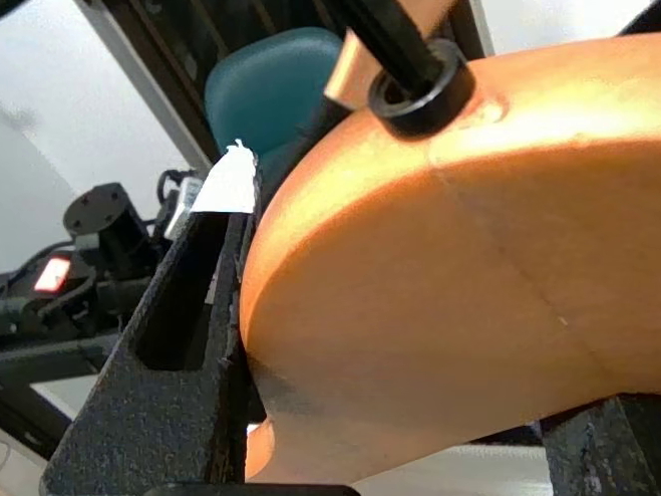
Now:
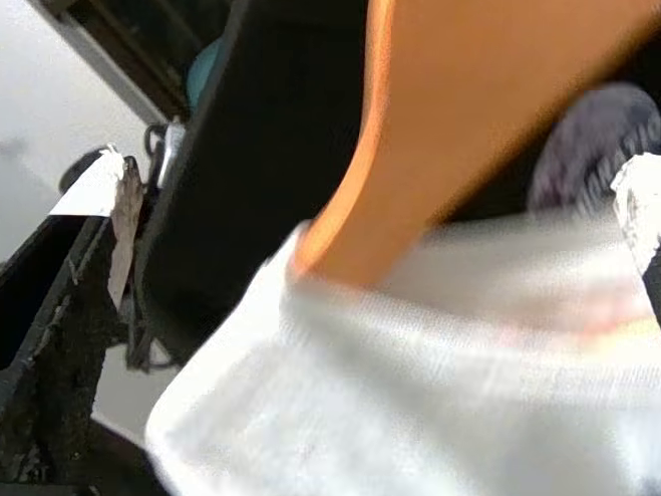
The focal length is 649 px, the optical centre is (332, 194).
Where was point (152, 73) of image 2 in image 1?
[171, 67]
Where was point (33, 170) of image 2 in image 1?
[39, 147]
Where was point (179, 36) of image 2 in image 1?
[205, 36]
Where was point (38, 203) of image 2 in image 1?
[41, 182]
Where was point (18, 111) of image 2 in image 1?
[32, 86]
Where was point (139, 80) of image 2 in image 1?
[159, 73]
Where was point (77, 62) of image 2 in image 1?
[100, 47]
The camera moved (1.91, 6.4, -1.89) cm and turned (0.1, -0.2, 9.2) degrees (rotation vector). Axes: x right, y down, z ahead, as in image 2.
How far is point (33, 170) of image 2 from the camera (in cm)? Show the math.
Match in image 1: (39, 147)
Lens distortion: small
Corrected for the turn = (39, 147) rotated by (-0.1, 0.2, -9.2) degrees = (38, 195)
Parallax in y = 195 − 170 = 25 px
Pixels from centre = 195 − 194 = 1 px
Depth = (focal length × move down − pixels from centre × move ahead) / parallax = (649 × 6.4 − 1 × (-1.89)) / 25 = (4153.6 − (-1.89)) / 25 = 4155.49 / 25 = 166.2 cm
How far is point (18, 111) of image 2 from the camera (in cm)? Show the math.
Match in image 1: (32, 86)
Lens distortion: small
Corrected for the turn = (32, 86) rotated by (-0.1, 0.2, -9.2) degrees = (22, 136)
Parallax in y = 136 − 111 = 25 px
Pixels from centre = 136 − 194 = -58 px
Depth = (focal length × move down − pixels from centre × move ahead) / parallax = (649 × 6.4 − (-58) × (-1.89)) / 25 = (4153.6 − 109.62) / 25 = 4043.98 / 25 = 161.8 cm
